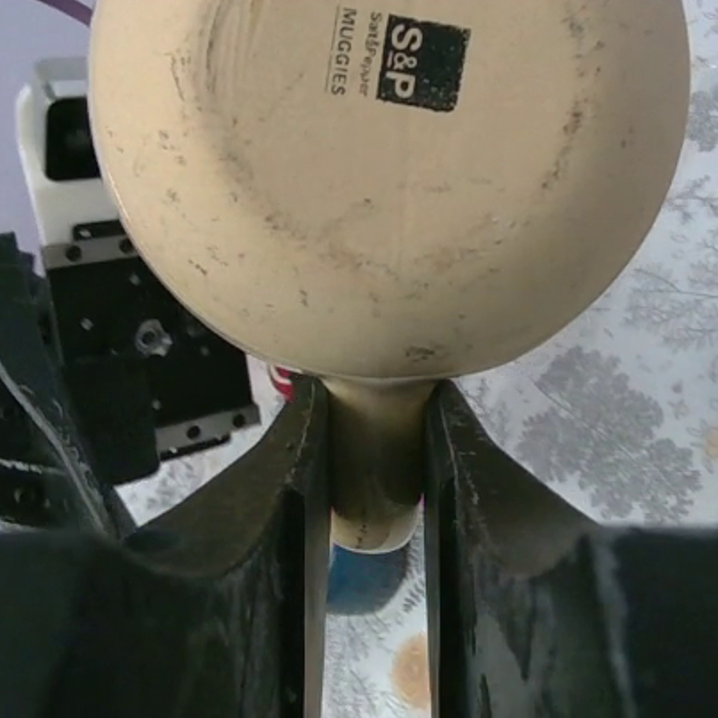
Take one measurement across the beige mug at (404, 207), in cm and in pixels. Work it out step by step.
Real size ≈ 7.7 cm
Endpoints: (118, 207), (660, 207)
Size in pixels = 660 - 118 = 542 px
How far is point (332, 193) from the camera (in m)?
0.101
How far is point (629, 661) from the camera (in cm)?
3.0
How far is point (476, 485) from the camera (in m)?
0.091
